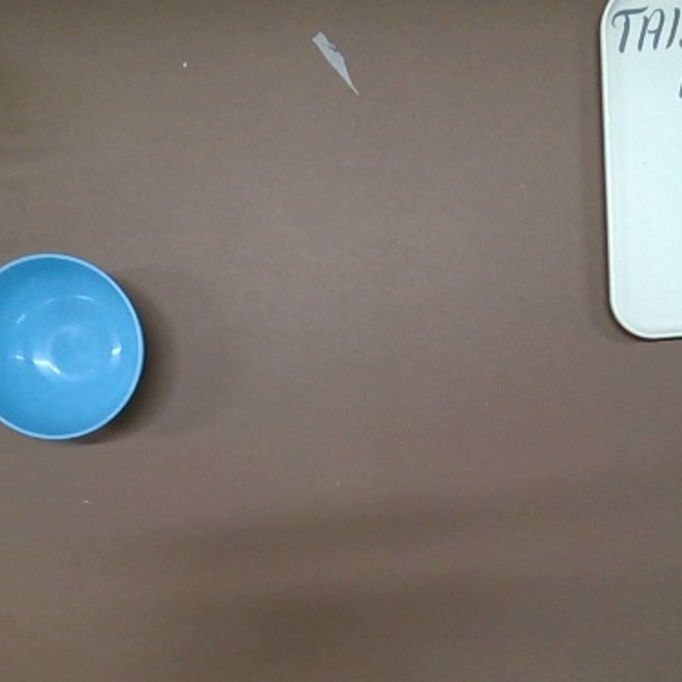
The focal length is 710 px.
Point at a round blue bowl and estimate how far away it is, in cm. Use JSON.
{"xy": [53, 340], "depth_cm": 54.6}
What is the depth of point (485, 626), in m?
0.575
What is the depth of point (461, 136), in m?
0.536
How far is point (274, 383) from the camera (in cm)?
55.8
